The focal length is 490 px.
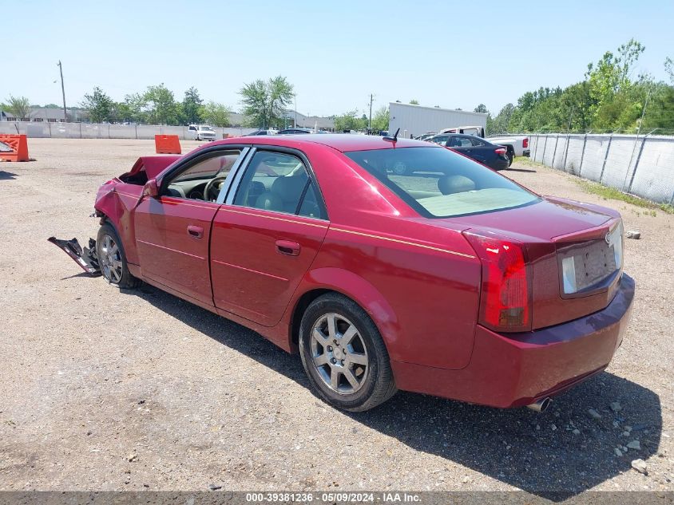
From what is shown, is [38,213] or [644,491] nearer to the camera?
[644,491]

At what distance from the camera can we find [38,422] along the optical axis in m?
2.95

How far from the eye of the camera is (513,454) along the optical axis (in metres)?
2.69

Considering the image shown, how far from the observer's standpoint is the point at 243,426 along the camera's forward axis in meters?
2.92

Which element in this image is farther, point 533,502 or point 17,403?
point 17,403

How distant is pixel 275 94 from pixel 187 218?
79.9 m

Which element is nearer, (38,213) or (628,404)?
(628,404)

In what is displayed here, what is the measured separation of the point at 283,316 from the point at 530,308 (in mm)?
1582

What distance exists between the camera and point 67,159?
22588 millimetres

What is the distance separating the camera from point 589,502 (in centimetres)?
234

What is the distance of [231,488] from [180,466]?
339 millimetres

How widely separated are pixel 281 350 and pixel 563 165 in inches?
921

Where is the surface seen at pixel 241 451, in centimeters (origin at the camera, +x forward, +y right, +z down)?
(271, -52, 109)

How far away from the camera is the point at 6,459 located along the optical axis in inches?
103

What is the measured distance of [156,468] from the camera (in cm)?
256

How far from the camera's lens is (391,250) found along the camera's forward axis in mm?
2609

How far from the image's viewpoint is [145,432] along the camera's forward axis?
286 centimetres

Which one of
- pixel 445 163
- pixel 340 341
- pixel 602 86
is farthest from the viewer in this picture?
pixel 602 86

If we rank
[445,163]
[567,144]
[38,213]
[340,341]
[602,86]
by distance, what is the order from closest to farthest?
[340,341], [445,163], [38,213], [567,144], [602,86]

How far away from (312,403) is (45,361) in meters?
2.10

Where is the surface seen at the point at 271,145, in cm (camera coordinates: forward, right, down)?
(358, -48, -78)

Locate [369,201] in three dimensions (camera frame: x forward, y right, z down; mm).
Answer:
(2851, 187, -296)

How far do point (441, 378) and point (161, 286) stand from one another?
2.87m
